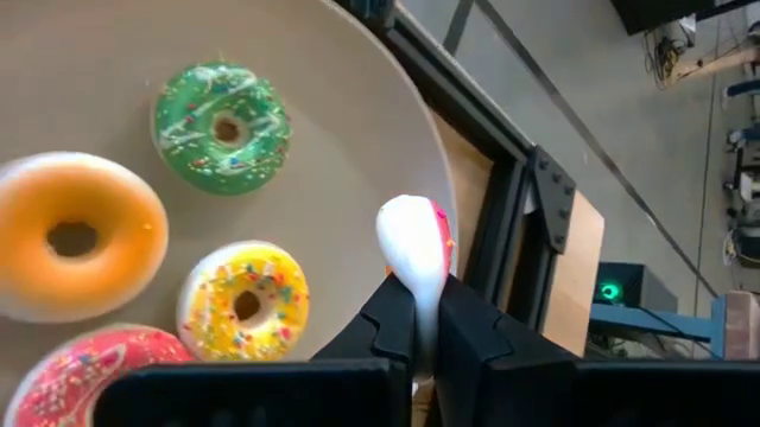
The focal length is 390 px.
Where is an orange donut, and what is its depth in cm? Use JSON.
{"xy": [74, 235], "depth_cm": 12.1}
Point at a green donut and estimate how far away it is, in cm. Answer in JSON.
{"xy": [223, 127], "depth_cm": 15.4}
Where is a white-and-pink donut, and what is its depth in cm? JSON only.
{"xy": [415, 244], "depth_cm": 9.5}
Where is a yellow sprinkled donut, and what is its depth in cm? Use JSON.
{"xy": [245, 301], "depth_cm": 15.5}
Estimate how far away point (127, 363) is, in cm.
11.8
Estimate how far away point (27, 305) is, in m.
0.107
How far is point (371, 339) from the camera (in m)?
0.065
